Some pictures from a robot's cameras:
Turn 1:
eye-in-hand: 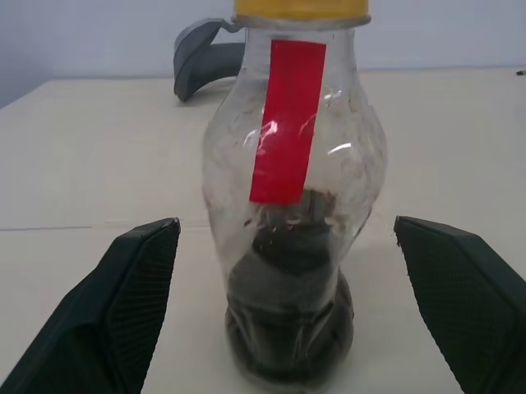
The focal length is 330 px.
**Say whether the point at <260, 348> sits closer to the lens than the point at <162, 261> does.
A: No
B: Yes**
A

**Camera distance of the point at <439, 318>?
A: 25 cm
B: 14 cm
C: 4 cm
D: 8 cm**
D

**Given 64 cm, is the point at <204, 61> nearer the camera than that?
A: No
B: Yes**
B

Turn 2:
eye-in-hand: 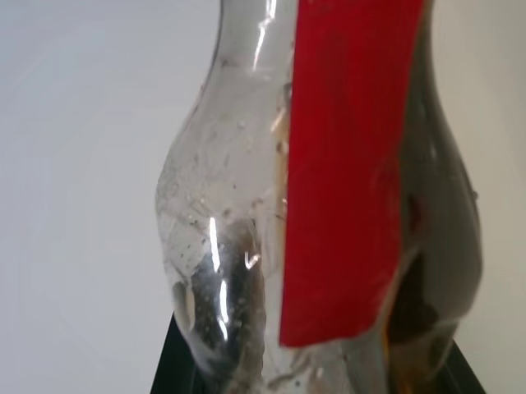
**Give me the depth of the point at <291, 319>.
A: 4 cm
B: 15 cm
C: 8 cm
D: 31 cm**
C

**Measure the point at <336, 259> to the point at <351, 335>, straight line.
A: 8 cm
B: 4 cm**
B

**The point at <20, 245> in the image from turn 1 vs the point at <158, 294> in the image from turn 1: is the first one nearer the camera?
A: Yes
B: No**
B

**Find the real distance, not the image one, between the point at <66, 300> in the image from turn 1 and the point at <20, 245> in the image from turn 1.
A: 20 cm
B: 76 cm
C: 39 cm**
A

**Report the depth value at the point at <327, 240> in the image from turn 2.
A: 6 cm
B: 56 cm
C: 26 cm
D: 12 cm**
D

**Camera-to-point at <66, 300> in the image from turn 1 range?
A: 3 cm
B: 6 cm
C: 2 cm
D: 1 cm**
B

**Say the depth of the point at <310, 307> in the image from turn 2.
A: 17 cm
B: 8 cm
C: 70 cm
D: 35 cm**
B

